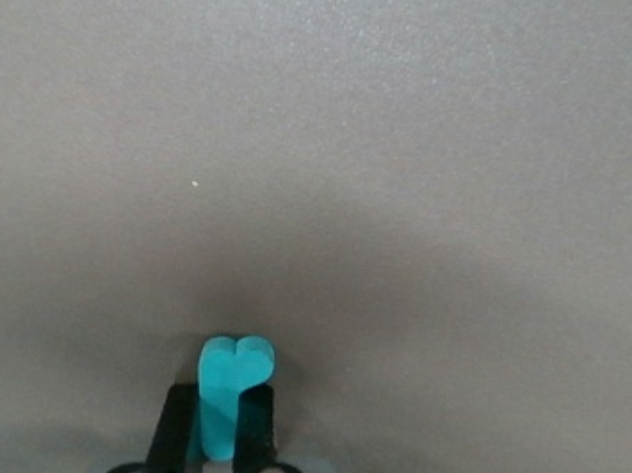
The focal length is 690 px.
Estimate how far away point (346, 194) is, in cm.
15.2
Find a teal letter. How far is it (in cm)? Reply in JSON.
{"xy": [234, 376], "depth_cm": 14.7}
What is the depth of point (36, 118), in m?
0.150
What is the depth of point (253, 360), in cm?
14.6
